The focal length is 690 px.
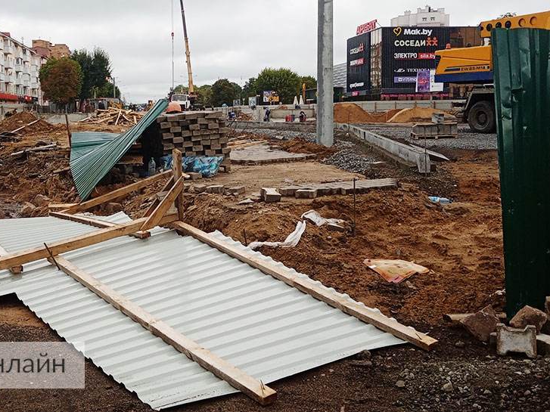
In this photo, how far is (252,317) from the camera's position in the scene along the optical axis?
5926 millimetres

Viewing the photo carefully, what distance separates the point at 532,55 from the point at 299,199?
512cm

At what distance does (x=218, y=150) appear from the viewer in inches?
580

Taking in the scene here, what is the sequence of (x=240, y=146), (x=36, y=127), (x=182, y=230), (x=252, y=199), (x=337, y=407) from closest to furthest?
(x=337, y=407) < (x=182, y=230) < (x=252, y=199) < (x=240, y=146) < (x=36, y=127)

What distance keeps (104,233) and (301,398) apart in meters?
4.11

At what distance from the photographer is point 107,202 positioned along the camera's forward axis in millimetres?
12145

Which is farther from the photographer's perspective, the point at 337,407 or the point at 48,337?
the point at 48,337

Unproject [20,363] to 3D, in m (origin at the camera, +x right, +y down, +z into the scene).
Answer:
(-2.00, 1.24, 5.28)

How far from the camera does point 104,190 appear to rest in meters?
13.4

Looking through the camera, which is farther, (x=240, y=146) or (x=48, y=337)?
(x=240, y=146)

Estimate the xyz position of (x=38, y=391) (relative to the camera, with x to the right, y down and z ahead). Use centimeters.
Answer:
(-166, 131, 473)

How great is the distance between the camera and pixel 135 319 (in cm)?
591

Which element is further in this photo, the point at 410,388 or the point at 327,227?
the point at 327,227

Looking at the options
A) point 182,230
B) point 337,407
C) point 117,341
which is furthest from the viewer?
point 182,230

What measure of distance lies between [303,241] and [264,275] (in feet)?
4.96

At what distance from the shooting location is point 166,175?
10.5 m

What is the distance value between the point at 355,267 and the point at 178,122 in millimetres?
7590

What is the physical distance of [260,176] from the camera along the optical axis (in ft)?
45.3

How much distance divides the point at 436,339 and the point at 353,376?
978mm

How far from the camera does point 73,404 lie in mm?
4544

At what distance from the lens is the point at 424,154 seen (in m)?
13.0

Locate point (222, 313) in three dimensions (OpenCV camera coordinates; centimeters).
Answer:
(-47, 94, 601)

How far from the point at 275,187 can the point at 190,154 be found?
329cm
